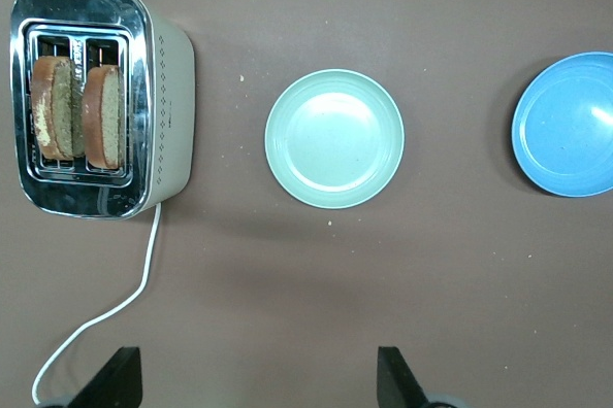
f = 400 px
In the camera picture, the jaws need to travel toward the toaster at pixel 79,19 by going up.
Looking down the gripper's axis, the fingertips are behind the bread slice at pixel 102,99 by 0.234 m.
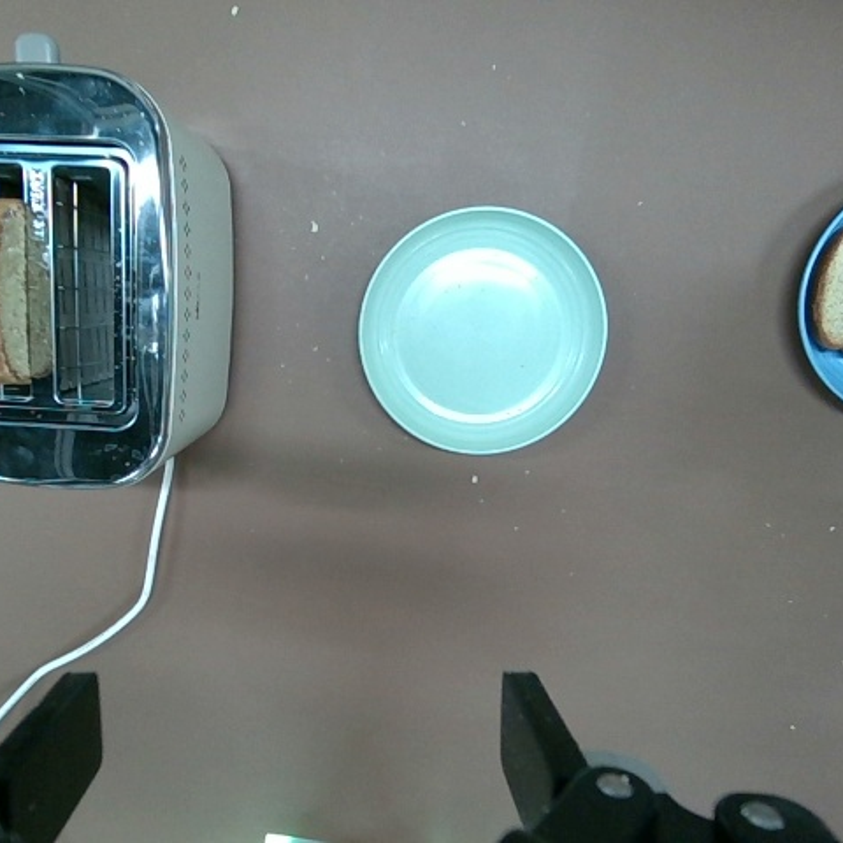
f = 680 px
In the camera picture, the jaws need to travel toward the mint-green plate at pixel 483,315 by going up.
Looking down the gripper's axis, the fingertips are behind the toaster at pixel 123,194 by 0.241 m.
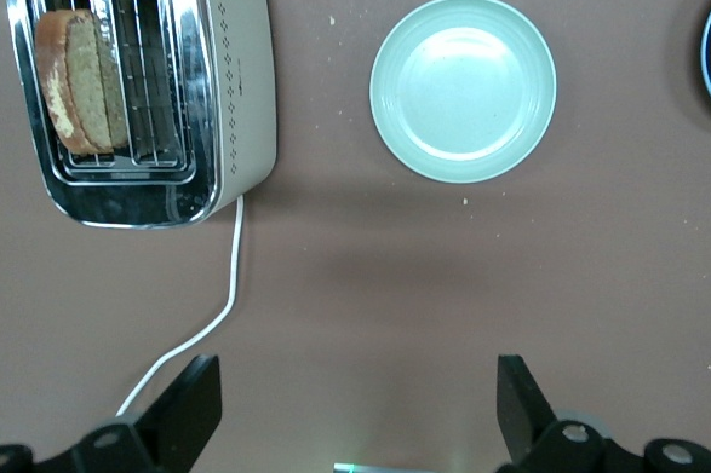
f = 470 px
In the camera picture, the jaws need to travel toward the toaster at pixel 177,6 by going up.
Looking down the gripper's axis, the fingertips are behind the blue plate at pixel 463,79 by 0.366 m.
